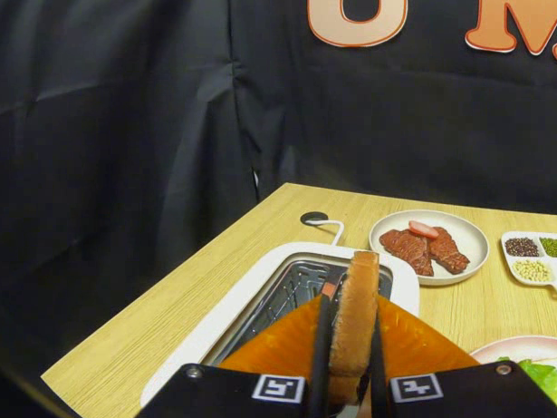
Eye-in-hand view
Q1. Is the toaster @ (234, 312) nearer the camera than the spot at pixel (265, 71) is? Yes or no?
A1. yes

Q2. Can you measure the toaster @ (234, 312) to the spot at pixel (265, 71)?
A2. 33 inches

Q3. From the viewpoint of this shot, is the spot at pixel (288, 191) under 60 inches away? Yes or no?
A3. yes

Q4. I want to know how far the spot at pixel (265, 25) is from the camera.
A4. 29 inches

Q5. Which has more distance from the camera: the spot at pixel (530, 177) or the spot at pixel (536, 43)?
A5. the spot at pixel (530, 177)

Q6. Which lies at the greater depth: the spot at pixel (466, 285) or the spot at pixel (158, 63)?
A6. the spot at pixel (158, 63)

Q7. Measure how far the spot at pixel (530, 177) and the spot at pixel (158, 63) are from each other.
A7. 40 inches

